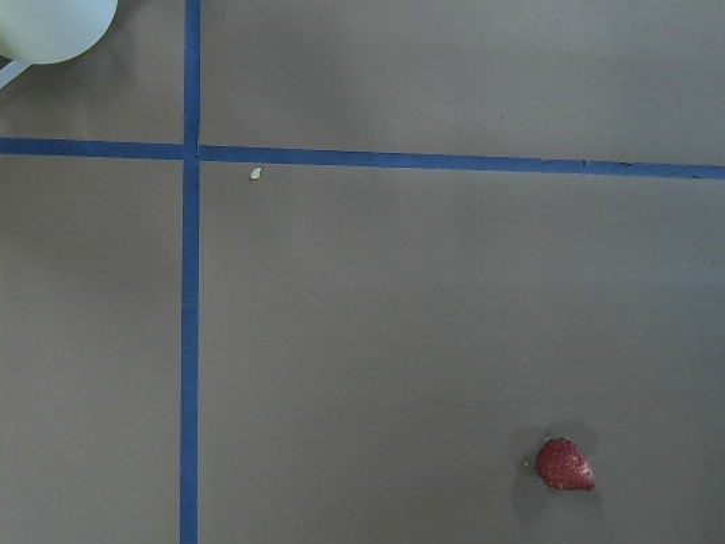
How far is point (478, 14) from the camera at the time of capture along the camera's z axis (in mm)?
429

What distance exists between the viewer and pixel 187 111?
1.241ft

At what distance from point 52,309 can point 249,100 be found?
0.17 meters

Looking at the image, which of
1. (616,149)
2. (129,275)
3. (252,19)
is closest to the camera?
(129,275)

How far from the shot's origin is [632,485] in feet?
1.40

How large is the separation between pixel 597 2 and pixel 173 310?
0.36 m

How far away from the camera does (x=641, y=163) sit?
0.45 meters

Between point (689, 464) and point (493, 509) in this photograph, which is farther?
point (689, 464)

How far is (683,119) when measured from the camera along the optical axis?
46.0 cm

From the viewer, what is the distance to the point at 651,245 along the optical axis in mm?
445

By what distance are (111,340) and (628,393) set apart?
33.3cm

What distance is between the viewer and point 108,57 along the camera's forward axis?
1.214ft

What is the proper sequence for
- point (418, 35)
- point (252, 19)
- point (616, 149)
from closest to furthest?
point (252, 19) → point (418, 35) → point (616, 149)

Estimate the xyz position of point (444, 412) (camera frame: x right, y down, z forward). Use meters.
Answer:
(0.051, 0.088, 0.400)

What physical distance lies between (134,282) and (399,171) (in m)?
0.18

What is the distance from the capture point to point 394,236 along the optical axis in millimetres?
402

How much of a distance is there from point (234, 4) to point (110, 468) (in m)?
0.29

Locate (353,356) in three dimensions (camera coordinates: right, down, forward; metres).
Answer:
(-0.006, 0.052, 0.389)

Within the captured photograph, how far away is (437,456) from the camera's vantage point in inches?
15.59

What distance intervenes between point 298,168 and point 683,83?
29.1 centimetres

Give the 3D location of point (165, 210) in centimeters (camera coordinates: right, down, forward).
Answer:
(-11.7, -3.7, 37.0)

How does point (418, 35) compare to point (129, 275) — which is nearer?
point (129, 275)

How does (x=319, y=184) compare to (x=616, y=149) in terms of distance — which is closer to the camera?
(x=319, y=184)
